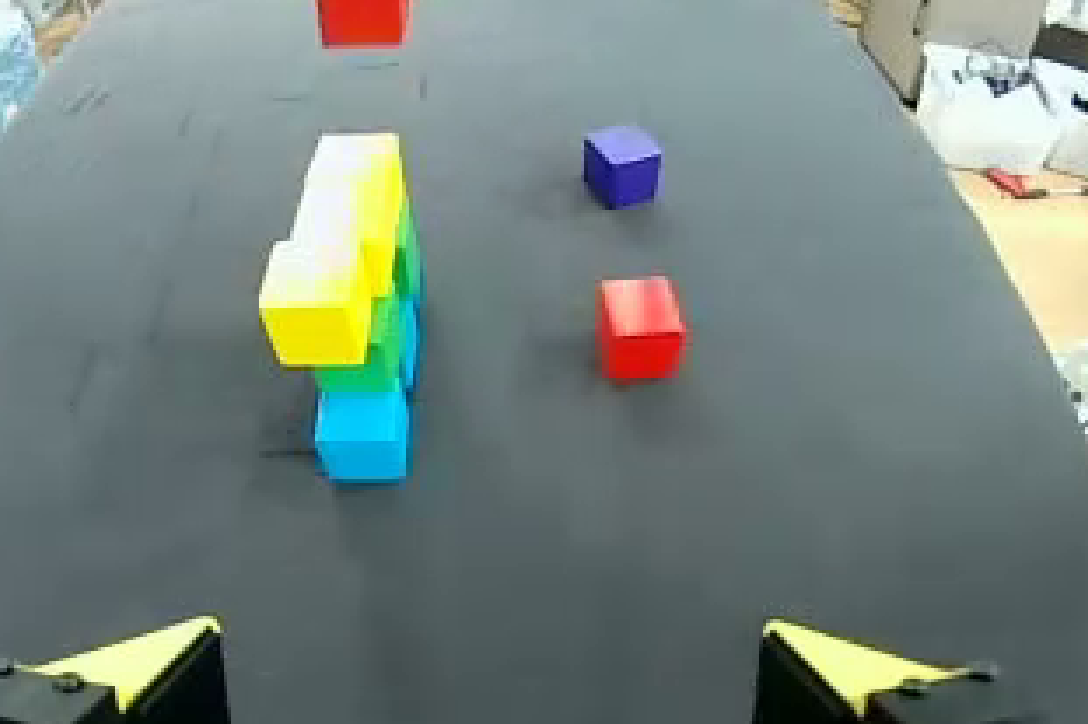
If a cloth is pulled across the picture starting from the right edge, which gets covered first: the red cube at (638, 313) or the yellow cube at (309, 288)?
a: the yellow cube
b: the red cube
b

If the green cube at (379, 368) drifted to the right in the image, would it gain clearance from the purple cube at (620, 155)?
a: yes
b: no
b

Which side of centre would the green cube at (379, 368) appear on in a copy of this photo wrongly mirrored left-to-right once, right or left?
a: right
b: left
a

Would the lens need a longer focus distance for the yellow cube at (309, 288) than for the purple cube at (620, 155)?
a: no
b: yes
a

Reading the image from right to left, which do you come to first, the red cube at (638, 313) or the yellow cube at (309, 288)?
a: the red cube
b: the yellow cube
a

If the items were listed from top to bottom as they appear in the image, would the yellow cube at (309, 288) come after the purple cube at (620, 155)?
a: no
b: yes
b

